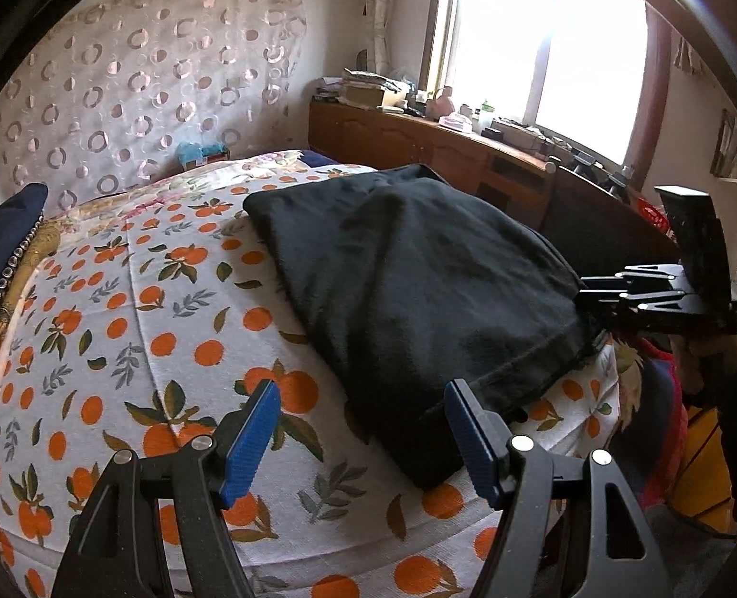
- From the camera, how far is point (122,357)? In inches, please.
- 5.8 in.
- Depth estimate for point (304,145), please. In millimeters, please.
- 2048 mm.
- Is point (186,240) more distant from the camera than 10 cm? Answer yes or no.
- Yes.
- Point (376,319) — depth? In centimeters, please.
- 17.4 cm.
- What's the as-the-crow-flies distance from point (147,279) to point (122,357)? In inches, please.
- 3.4 in.
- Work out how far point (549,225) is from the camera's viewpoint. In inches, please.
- 25.4 in.
